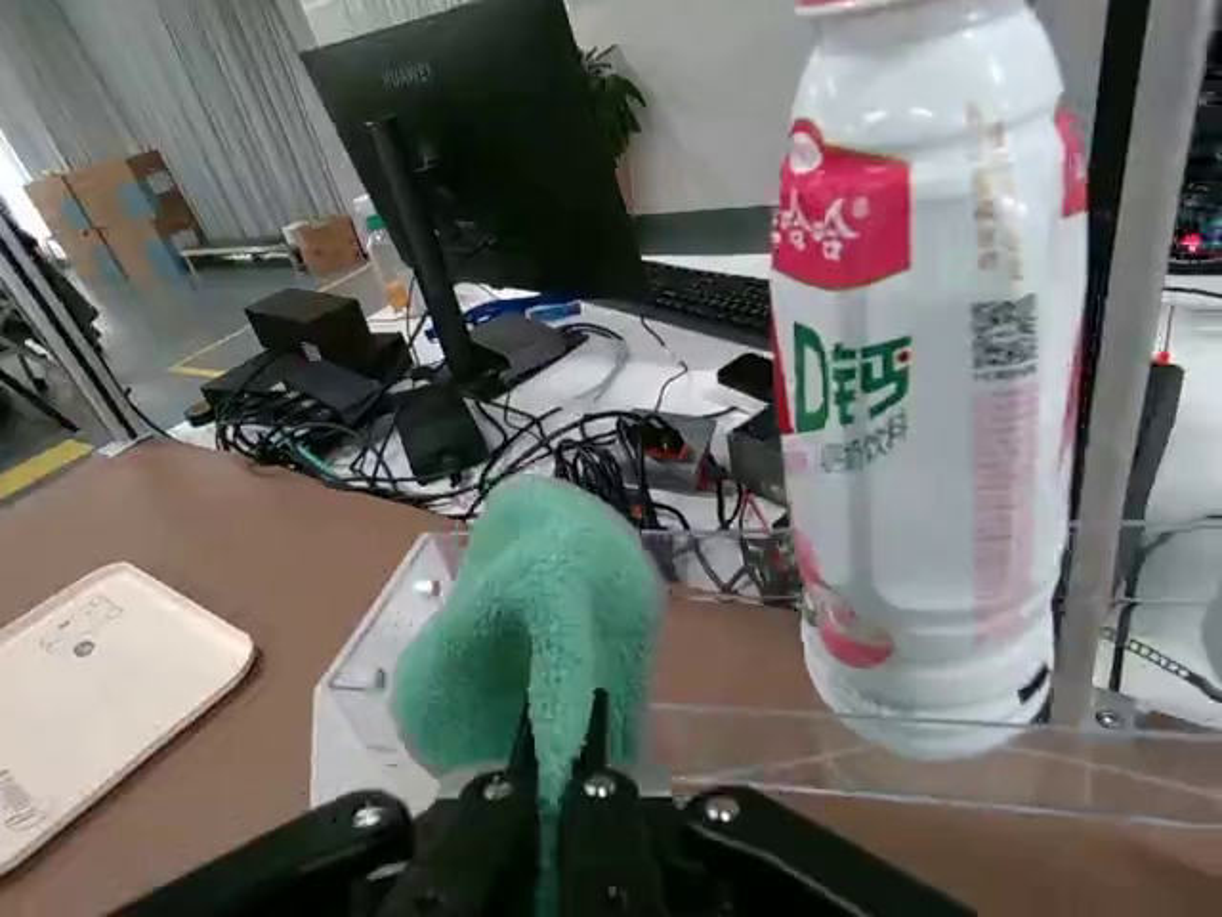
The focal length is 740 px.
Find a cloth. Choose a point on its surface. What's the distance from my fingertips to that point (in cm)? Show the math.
Where the fingertips would meet: at (573, 720), depth ≈ 15.6 cm
Cloth: at (554, 593), depth ≈ 14.6 cm
Ahead = object depth - fingertip depth = 14.6 - 15.6 = -1.0 cm
Right of the fingertips ≈ -0.3 cm
Down from the fingertips ≈ -2.9 cm
Total distance = √(ahead² + right² + down²) = √((-1.0)² + (-0.3)² + (-2.9)²) = 3.1 cm
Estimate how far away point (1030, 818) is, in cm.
35.5
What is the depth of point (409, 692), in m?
0.158
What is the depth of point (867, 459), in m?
0.149
